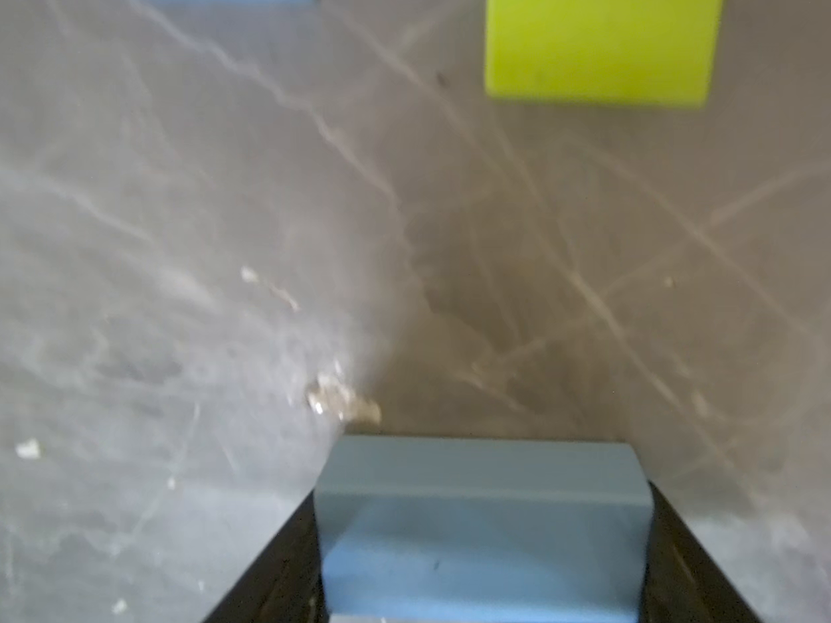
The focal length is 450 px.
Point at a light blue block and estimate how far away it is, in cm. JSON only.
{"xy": [462, 530], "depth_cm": 7.9}
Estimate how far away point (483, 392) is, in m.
0.090
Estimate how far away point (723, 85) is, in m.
0.074
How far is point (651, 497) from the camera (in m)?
0.079
